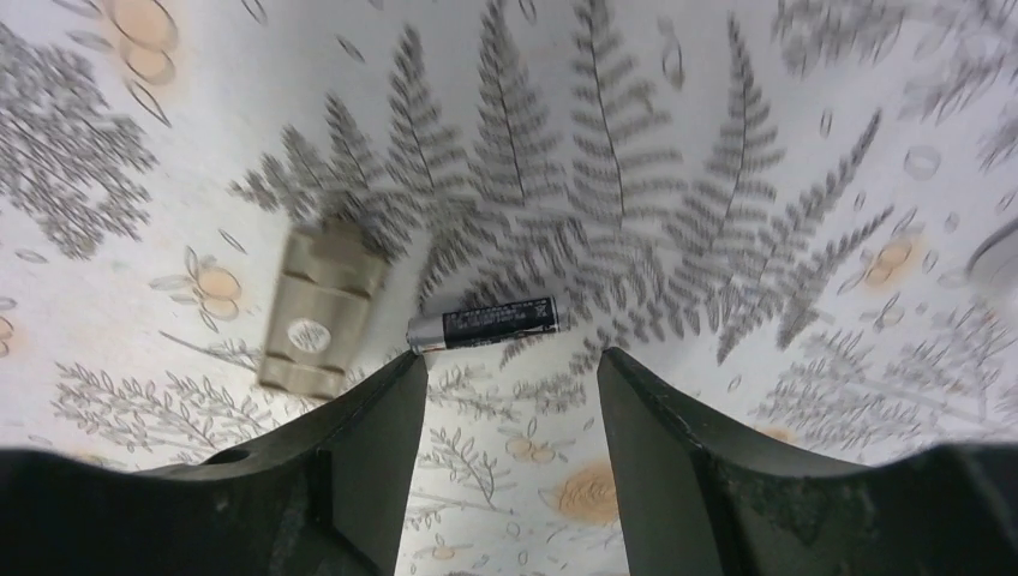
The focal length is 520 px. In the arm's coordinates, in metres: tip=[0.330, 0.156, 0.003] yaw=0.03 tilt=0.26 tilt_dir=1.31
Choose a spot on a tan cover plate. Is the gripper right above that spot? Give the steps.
Tan cover plate: pixel (318, 310)
Spot straight below the gripper: (510, 352)
Gap right in the picture ≈ -0.049 m
Gap up in the picture ≈ 0.019 m
Picture right, in the arm's axes = (cos(yaw), sin(yaw)) = (cos(0.03), sin(0.03)) = (1.000, 0.030)
Picture up, in the arm's axes = (-sin(yaw), cos(yaw)) = (-0.030, 1.000)
Move = gap right · picture right + gap up · picture up = -0.049 · (1.000, 0.030) + 0.019 · (-0.030, 1.000) = (-0.050, 0.018) m
New position = tip + move = (0.330, 0.156) + (-0.050, 0.018) = (0.280, 0.174) m
Length of the move = √((-0.050)² + 0.018²) = 0.053 m
Lined up (within 0.02 m)? 0.053 ≥ 0.02, so no
